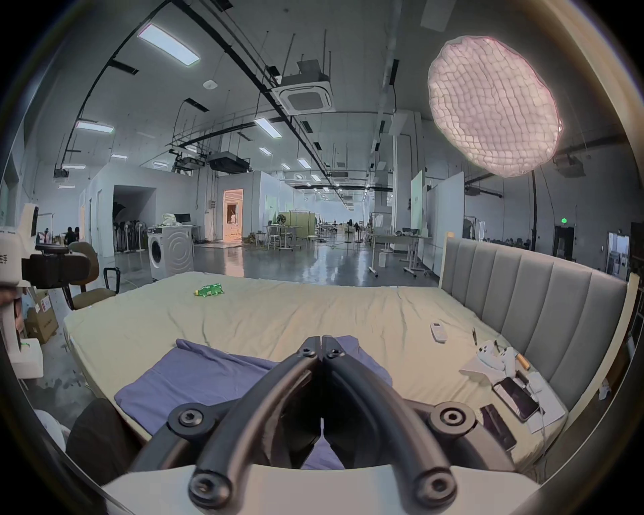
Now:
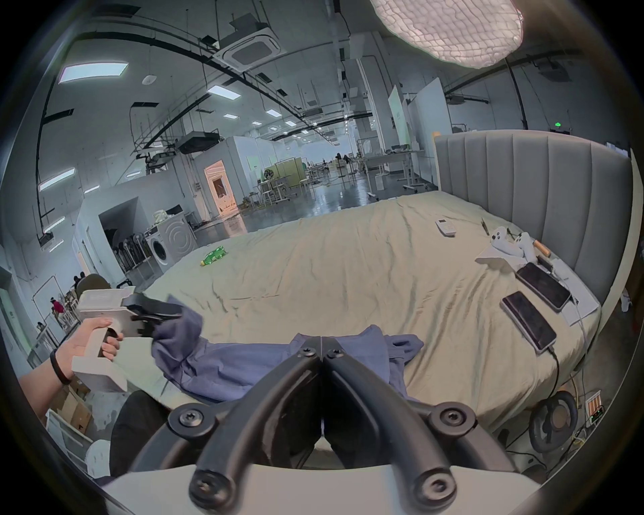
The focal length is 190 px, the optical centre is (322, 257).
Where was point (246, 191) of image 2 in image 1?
[255, 228]
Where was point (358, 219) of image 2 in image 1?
[358, 302]
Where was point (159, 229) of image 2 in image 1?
[163, 231]
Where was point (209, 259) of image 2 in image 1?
[204, 291]
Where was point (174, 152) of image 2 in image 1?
[204, 162]
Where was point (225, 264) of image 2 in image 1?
[219, 304]
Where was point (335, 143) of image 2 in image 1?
[350, 208]
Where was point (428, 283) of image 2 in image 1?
[411, 387]
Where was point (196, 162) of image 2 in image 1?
[219, 181]
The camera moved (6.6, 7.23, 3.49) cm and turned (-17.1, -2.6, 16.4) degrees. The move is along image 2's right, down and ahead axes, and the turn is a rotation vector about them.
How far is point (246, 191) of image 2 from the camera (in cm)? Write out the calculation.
Same point in image 1: (255, 228)
Lens distortion: too large to triangulate
Depth ≈ 684.0 cm
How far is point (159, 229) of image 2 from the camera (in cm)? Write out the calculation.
Same point in image 1: (163, 231)
Lens distortion: too large to triangulate
Depth ≈ 204.6 cm
